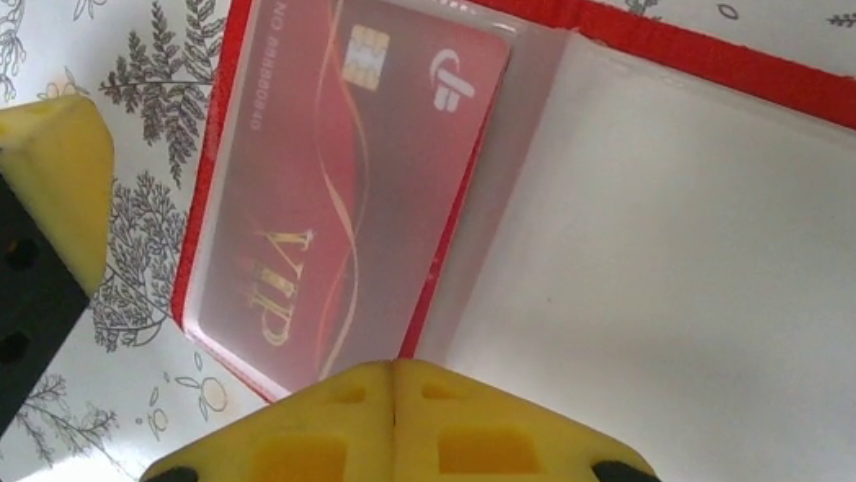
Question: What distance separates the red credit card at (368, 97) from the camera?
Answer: about 4.9 inches

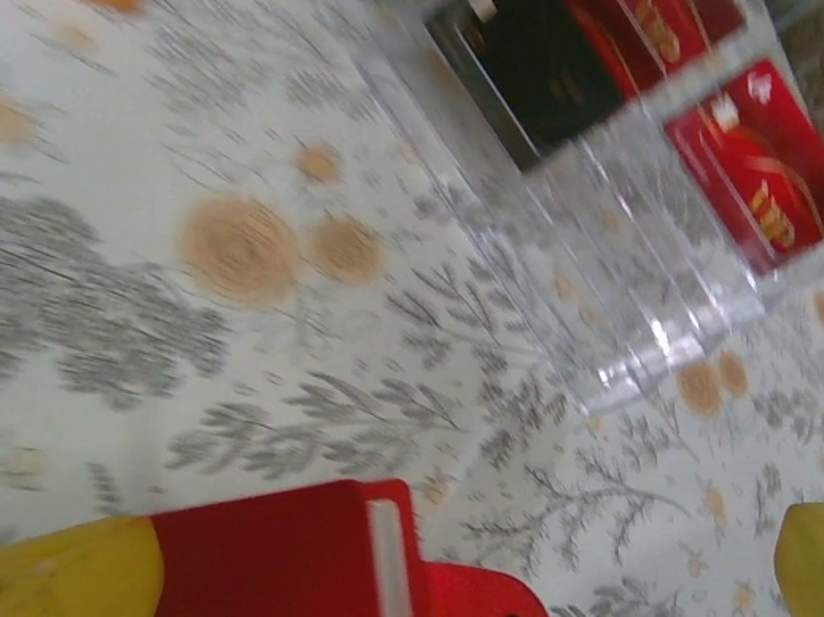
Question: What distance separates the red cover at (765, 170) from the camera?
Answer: about 11.0 inches

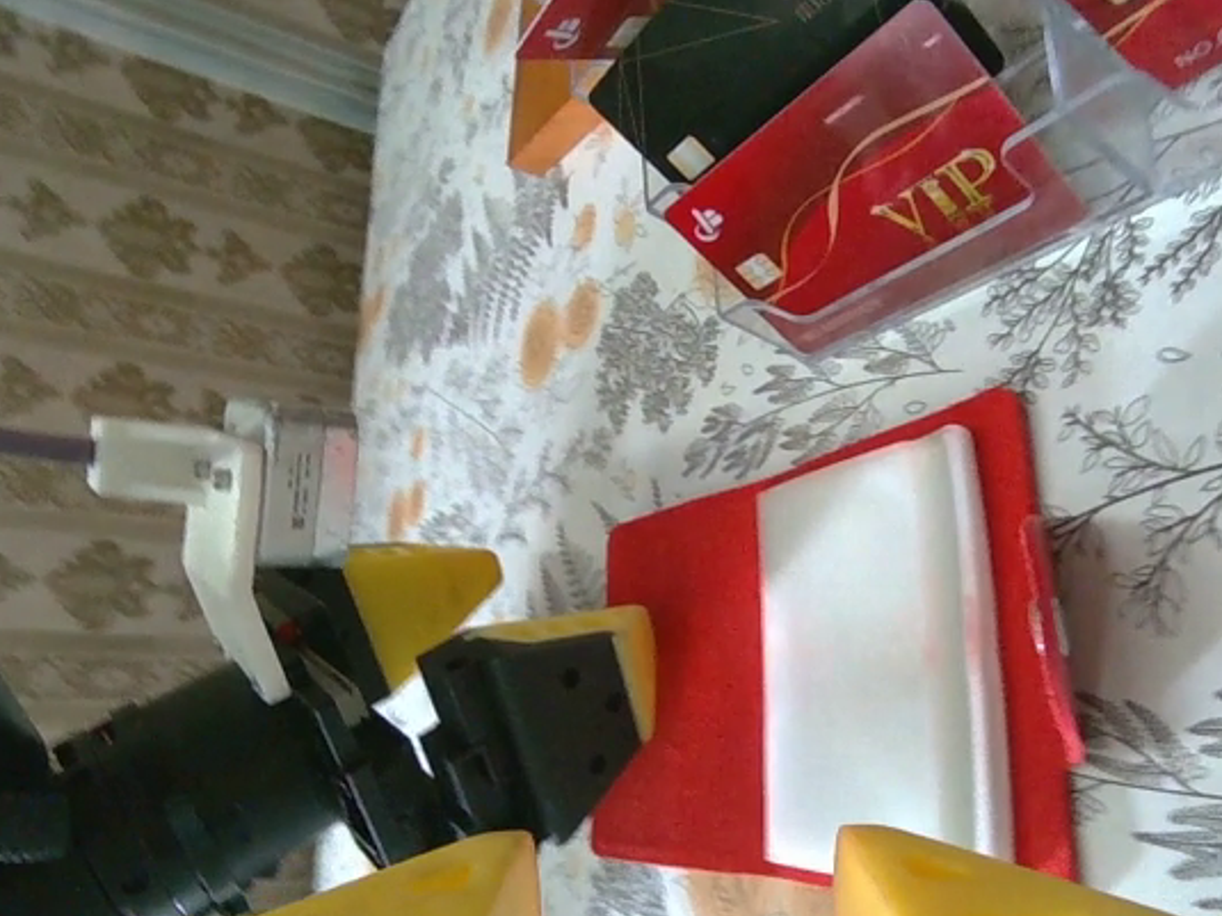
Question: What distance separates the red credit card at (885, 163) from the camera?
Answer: about 7.3 inches

